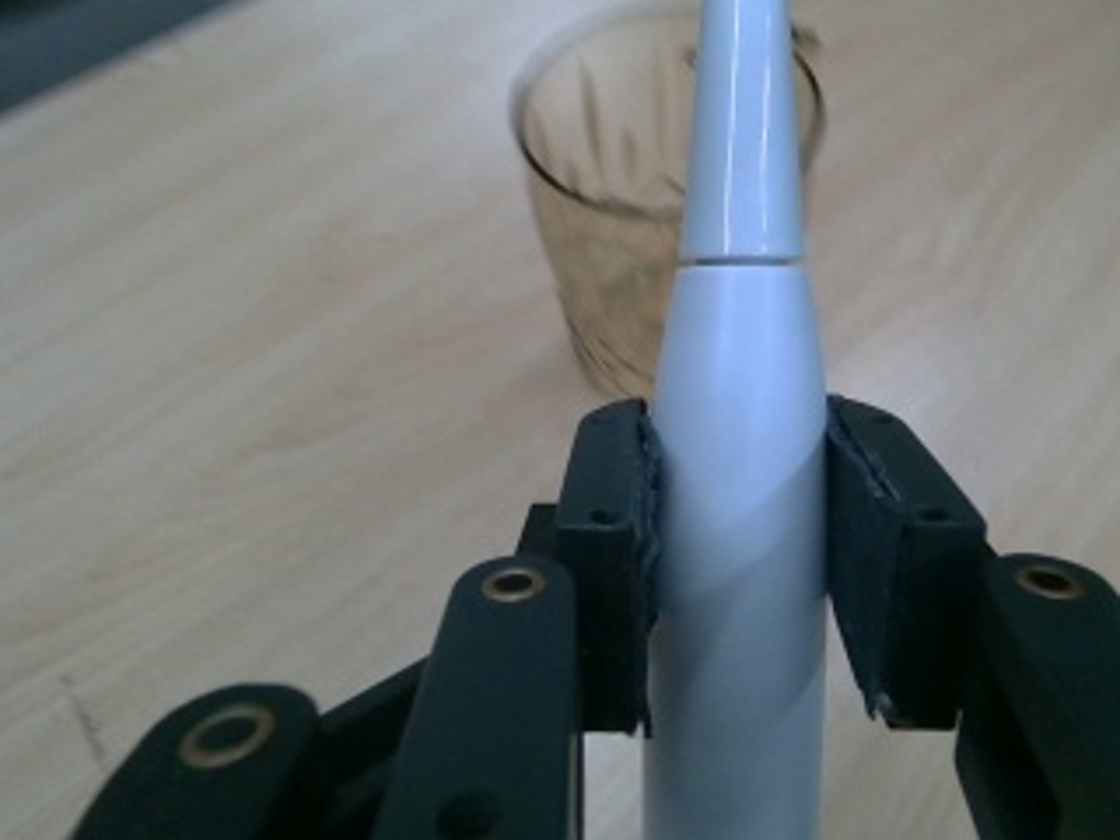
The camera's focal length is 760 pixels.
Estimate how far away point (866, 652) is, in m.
0.083
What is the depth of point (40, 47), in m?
1.284
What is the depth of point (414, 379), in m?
0.269
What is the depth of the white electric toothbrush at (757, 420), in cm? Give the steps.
True size ≈ 2.1 cm
Endpoints: (652, 418), (824, 422)
Size in pixels = √((824 - 652)² + (422 - 418)²) = 172 px
Depth = focal length · true size / size in pixels = 760 · 2.1 / 172 = 9.3 cm
